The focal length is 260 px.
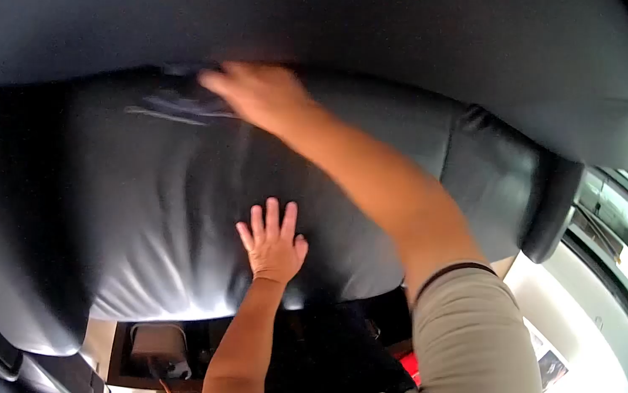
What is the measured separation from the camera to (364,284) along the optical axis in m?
0.606

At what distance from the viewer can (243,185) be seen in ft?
1.300

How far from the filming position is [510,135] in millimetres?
603

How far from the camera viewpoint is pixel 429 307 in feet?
0.613

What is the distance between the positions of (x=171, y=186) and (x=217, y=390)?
0.988 ft

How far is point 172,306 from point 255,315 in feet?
0.777

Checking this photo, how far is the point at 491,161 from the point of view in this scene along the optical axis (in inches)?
23.40

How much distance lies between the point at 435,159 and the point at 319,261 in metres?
0.346

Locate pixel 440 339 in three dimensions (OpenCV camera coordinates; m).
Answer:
(0.100, 0.105, 0.159)

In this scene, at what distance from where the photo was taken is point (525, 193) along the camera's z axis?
0.752m

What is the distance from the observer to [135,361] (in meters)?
0.615

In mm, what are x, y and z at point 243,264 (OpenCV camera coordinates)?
(-130, 126, 458)

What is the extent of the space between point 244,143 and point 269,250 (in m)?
0.182

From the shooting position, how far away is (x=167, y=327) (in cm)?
84.3

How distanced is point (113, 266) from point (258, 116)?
1.256 feet

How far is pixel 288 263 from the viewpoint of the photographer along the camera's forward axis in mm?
441

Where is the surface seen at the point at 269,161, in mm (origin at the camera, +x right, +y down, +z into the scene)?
(-70, -56, 403)
